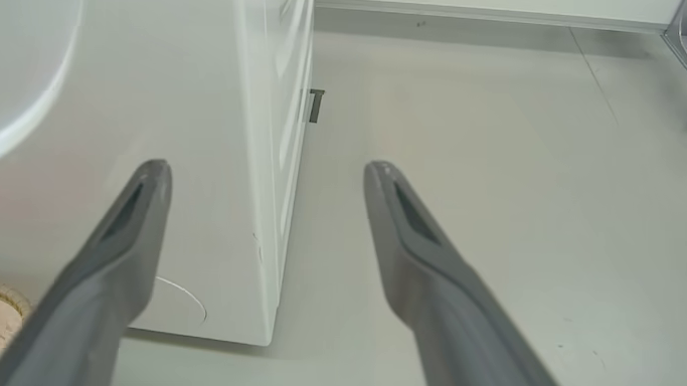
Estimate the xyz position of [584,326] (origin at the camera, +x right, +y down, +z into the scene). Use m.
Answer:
(0.228, 0.125, 0.544)

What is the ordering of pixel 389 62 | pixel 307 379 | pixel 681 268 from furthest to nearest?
1. pixel 389 62
2. pixel 681 268
3. pixel 307 379

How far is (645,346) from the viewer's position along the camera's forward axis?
0.536 meters

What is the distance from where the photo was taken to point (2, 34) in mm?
227

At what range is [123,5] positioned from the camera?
0.642 feet

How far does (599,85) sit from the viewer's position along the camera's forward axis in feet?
2.706

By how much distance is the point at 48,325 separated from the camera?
2.37 inches

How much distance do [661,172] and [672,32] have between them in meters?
0.260

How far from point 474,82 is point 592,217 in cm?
26.8

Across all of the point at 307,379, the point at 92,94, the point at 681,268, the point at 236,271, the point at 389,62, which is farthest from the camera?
the point at 389,62

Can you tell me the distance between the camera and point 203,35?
0.208m

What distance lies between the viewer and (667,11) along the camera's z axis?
0.801 metres

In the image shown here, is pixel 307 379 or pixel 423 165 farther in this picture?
pixel 423 165

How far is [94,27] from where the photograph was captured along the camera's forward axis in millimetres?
204

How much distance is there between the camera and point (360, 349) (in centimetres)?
49.7

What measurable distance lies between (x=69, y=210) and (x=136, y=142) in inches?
3.79

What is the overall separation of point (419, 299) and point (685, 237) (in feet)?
2.168

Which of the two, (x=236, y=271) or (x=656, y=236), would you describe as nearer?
(x=236, y=271)

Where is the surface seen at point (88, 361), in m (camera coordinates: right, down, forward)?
(-0.032, 0.021, 0.060)

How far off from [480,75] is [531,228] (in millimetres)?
295

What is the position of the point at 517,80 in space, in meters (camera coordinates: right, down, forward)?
(0.267, -0.177, 0.814)

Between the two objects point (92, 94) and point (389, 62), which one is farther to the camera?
point (389, 62)
